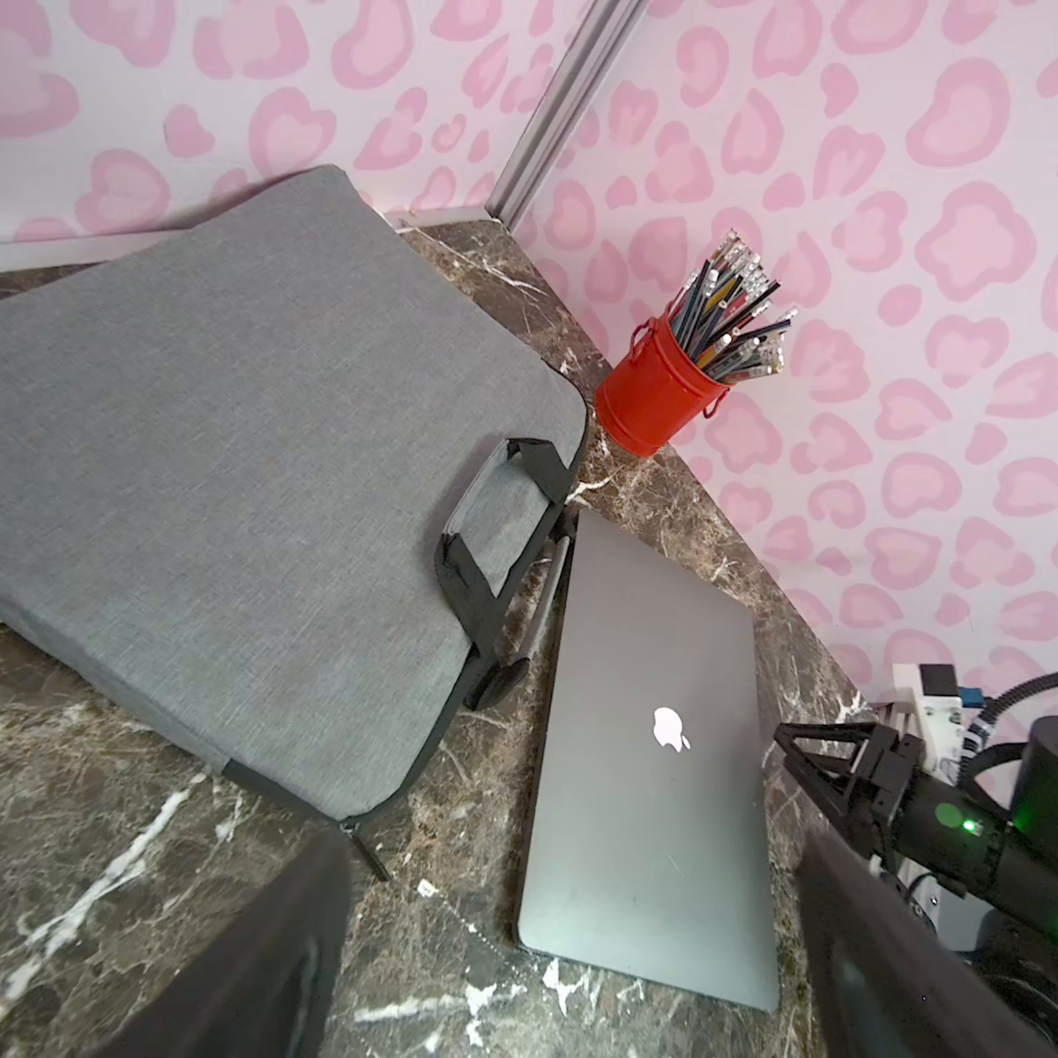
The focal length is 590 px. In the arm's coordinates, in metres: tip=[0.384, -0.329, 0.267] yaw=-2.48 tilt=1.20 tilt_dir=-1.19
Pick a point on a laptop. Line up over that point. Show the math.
Laptop: pixel (647, 897)
Spot straight below the gripper: (257, 949)
Error right in the picture ≈ 0.229 m
Error up in the picture ≈ 0.032 m
Picture right, in the arm's axes = (cos(yaw), sin(yaw)) = (cos(-2.48), sin(-2.48)) = (-0.789, -0.614)
Picture up, in the arm's axes = (-sin(yaw), cos(yaw)) = (0.614, -0.789)
Move = error right × picture right + error up × picture up = 0.229 × (-0.789, -0.614) + 0.032 × (0.614, -0.789) = (-0.161, -0.166) m
New position = tip + move = (0.384, -0.329) + (-0.161, -0.166) = (0.223, -0.495) m
Distance to move = √((-0.161)² + (-0.166)²) = 0.231 m
Lined up before the move (within 0.02 m)? 0.231 ≥ 0.02, so no
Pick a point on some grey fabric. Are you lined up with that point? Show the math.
Grey fabric: pixel (176, 450)
Spot straight below the gripper: (257, 949)
Error right in the picture ≈ -0.104 m
Error up in the picture ≈ 0.208 m
Picture right, in the arm's axes = (cos(yaw), sin(yaw)) = (cos(-2.48), sin(-2.48)) = (-0.789, -0.614)
Picture up, in the arm's axes = (-sin(yaw), cos(yaw)) = (0.614, -0.789)
Move = error right × picture right + error up × picture up = -0.104 × (-0.789, -0.614) + 0.208 × (0.614, -0.789) = (0.210, -0.100) m
New position = tip + move = (0.384, -0.329) + (0.210, -0.100) = (0.594, -0.429) m
Distance to move = √(0.210² + (-0.100)²) = 0.233 m
Lined up (within 0.02 m)? 0.233 ≥ 0.02, so no
